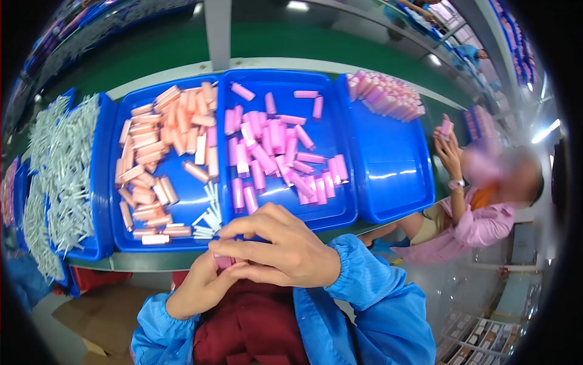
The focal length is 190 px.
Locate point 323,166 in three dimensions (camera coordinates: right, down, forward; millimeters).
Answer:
(80, -38, 364)

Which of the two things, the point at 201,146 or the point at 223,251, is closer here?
the point at 223,251

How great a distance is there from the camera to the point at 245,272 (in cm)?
18.3

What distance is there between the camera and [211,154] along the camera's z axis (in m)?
0.301

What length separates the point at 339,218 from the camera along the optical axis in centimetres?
34.9

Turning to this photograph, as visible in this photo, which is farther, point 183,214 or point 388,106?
point 388,106

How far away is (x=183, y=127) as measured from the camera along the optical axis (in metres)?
0.285

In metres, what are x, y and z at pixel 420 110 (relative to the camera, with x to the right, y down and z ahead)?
(0.344, -0.187, 0.346)

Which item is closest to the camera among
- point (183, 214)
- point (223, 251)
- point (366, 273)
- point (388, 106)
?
point (223, 251)

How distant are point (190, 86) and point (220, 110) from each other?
89 millimetres

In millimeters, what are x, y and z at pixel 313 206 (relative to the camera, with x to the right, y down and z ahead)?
(55, 40, 344)

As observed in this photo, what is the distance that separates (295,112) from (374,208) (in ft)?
0.812

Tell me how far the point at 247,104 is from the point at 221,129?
0.082 meters

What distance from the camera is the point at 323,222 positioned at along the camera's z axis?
1.143 ft

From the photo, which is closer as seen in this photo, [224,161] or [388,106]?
[224,161]

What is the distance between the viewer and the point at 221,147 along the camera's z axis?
0.296 m

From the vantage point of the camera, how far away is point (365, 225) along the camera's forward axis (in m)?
0.366

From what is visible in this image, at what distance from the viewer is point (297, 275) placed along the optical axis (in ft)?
0.580

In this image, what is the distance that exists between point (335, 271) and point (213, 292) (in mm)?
156

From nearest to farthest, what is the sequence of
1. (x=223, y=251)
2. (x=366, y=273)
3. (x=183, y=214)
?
(x=223, y=251) < (x=366, y=273) < (x=183, y=214)

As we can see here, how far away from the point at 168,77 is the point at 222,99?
0.176m

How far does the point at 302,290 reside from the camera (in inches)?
11.04

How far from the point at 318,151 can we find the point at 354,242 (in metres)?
0.186
